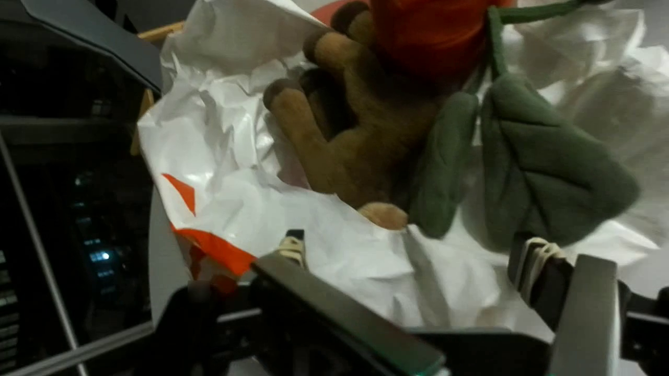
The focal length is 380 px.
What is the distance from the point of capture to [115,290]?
2321mm

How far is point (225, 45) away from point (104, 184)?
8.723 feet

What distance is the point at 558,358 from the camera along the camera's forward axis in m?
0.074

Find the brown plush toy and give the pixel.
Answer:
(376, 136)

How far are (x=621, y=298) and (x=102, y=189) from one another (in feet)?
9.510

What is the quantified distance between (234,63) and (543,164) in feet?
0.844

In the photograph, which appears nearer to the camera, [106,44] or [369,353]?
[369,353]

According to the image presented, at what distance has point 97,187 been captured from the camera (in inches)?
98.84

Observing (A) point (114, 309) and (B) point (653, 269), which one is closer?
(B) point (653, 269)

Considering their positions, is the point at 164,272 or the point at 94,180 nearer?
the point at 164,272

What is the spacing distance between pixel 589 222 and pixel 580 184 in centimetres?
1.7

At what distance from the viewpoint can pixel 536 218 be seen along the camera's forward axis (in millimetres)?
175

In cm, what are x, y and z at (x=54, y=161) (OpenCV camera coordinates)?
(-174.7, -17.3, 238.1)

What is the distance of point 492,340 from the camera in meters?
0.092

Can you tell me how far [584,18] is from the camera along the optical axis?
198mm

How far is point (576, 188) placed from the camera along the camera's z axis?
0.525 ft

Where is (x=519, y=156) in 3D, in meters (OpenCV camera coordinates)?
(0.084, -0.015, 0.175)

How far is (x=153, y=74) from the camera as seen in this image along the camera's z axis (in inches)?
63.15
